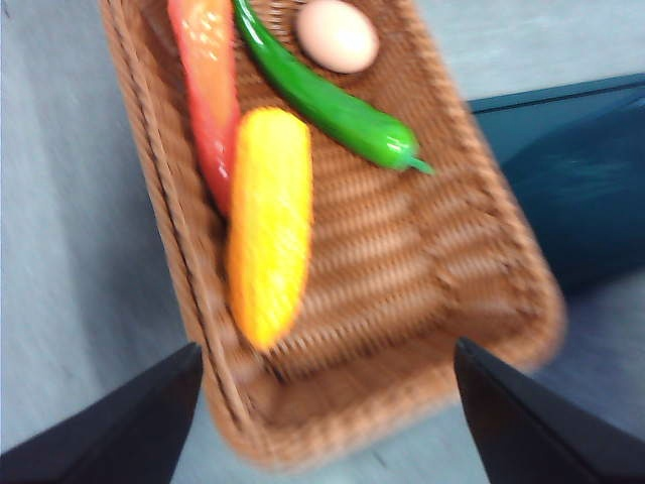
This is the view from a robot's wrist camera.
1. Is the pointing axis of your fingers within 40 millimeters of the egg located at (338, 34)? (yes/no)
no
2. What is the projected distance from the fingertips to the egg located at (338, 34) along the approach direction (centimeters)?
24.9 centimeters
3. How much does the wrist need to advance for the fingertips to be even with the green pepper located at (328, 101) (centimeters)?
22.1 centimeters
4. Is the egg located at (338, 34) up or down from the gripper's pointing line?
up
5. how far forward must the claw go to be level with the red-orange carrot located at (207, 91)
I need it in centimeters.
19.1 centimeters
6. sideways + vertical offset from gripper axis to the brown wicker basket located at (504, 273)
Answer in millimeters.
right by 105 millimeters, down by 44 millimeters
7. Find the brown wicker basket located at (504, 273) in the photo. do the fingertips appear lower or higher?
lower
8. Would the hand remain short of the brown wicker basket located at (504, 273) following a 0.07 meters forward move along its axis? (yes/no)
yes
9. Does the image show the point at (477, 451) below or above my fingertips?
below
